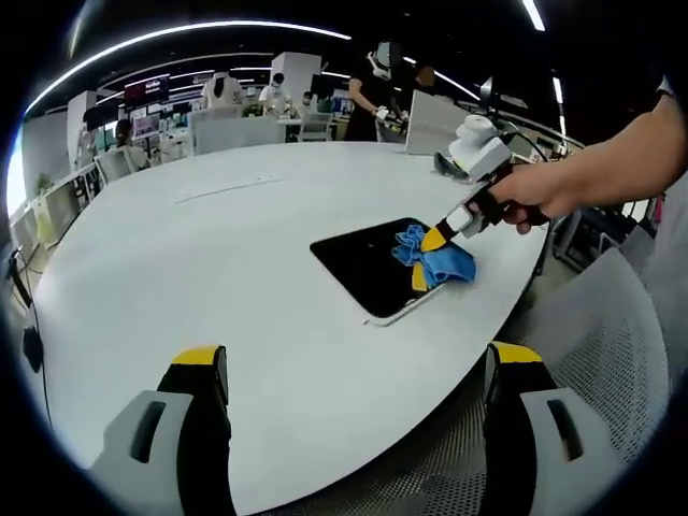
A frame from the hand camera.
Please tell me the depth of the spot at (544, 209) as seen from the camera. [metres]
The spot at (544, 209) sits about 0.192 m away.
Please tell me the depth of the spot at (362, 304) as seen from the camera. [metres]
The spot at (362, 304) sits about 0.254 m away.
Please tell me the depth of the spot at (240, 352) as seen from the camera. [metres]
The spot at (240, 352) sits about 0.189 m away.
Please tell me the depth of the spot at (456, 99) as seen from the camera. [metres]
The spot at (456, 99) sits about 3.920 m away.
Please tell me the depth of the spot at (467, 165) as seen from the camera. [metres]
The spot at (467, 165) sits about 0.230 m away.
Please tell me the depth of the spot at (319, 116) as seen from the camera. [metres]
The spot at (319, 116) sits about 2.748 m away.
